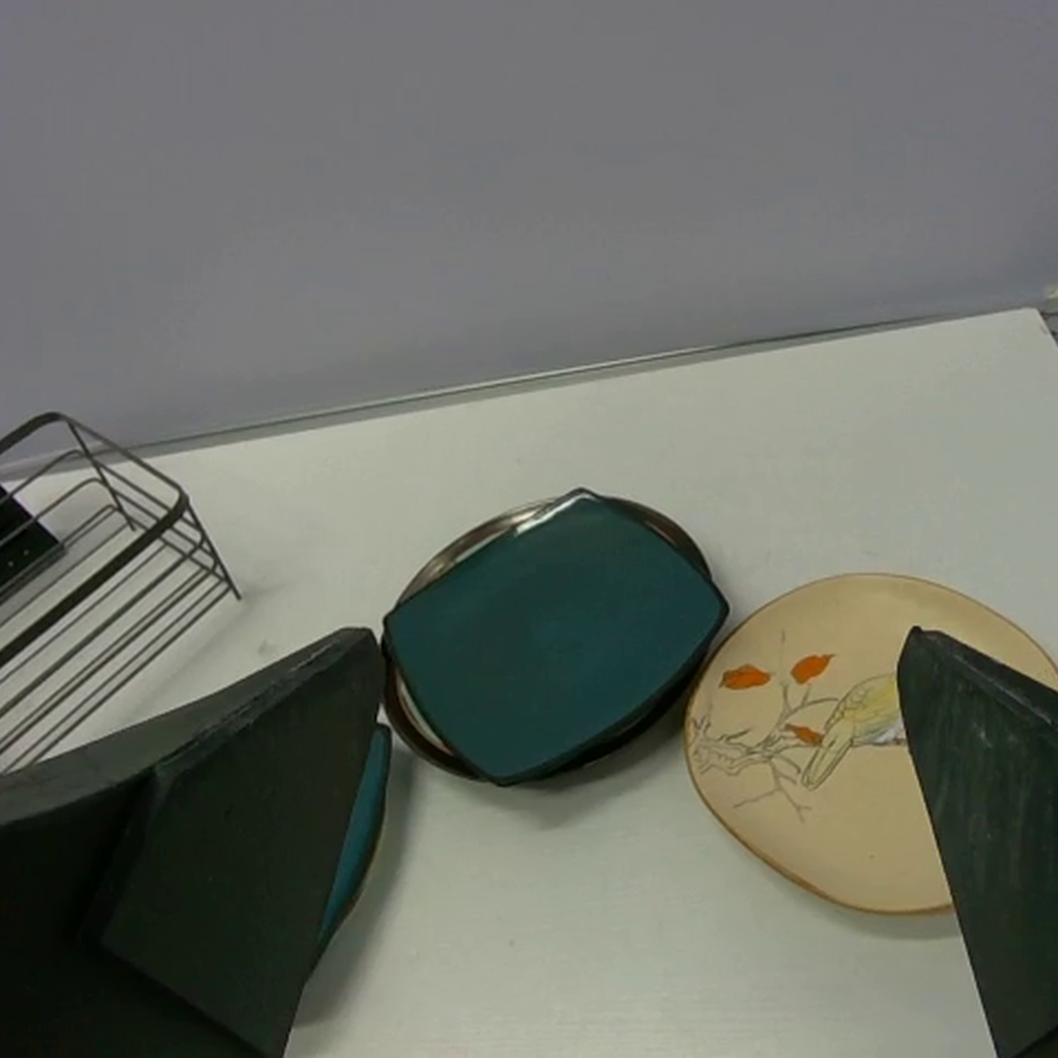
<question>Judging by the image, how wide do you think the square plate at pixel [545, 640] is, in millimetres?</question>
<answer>It's about 181 mm across.</answer>
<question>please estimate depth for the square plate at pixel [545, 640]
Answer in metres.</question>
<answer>It's roughly 0.534 m from the lens.</answer>
